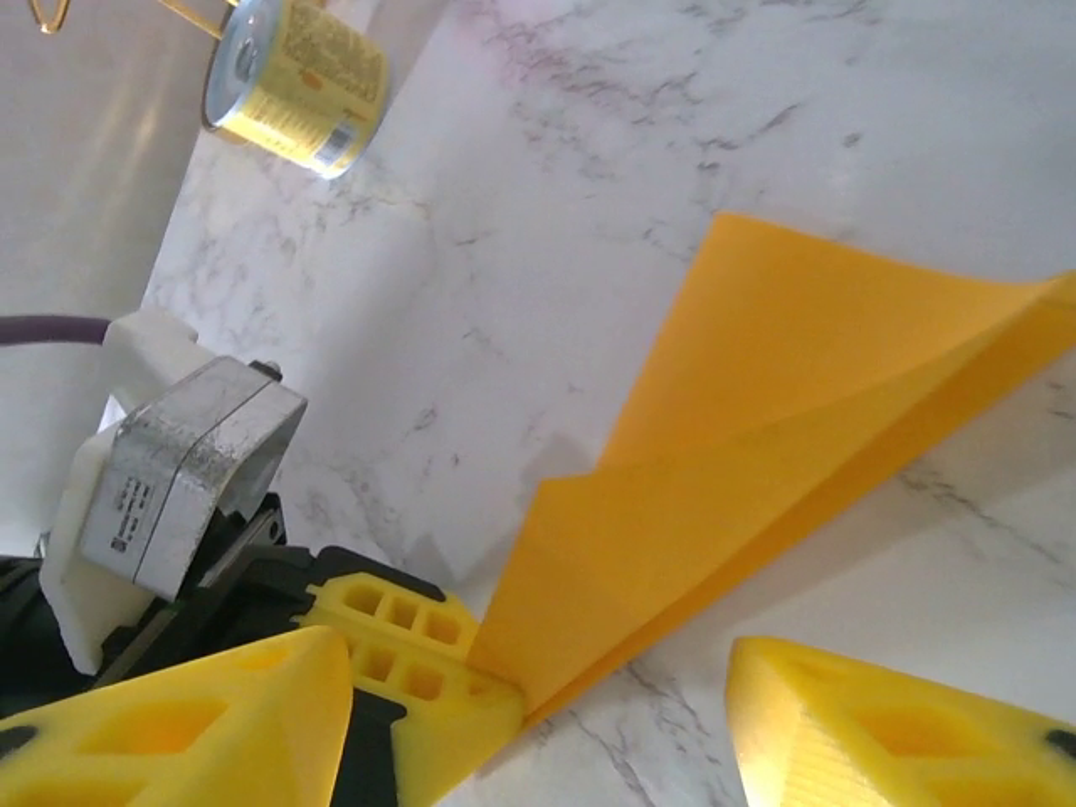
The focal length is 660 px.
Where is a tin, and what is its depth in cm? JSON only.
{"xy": [296, 84], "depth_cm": 30.4}
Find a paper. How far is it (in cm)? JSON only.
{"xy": [812, 362], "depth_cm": 14.8}
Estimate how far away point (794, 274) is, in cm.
15.6
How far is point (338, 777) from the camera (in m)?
0.16
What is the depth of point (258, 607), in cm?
17.7
